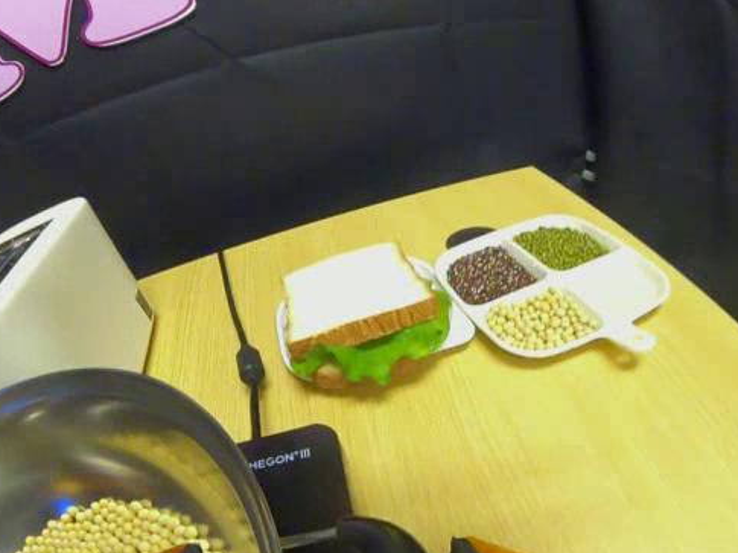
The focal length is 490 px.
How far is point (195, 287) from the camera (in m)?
0.506
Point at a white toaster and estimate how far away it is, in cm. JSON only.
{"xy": [44, 310], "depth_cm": 28.9}
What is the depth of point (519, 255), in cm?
34.8
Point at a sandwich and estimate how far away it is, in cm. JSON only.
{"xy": [369, 314], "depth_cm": 30.1}
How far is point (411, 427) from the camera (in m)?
0.281
